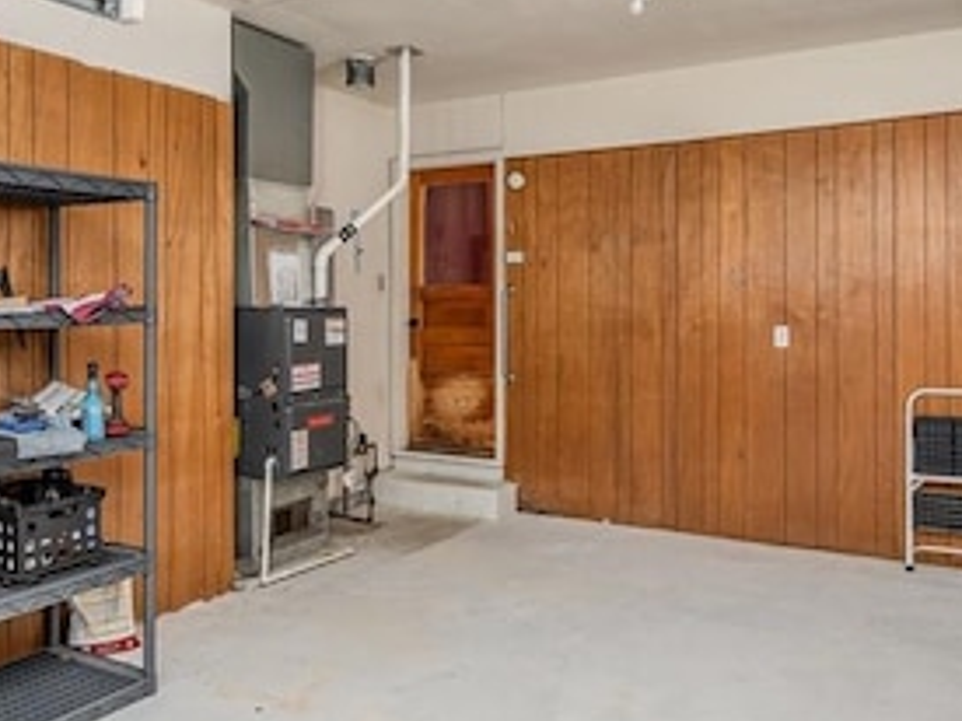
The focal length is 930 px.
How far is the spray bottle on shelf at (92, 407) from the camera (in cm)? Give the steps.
Endpoints: (94, 362), (94, 443)
Actual size ~ 26.8 cm
Size in pixels = 443 - 362 = 81 px
Depth = focal length * actual size / size in pixels = 930 * 26.8 / 81 = 307.7 cm
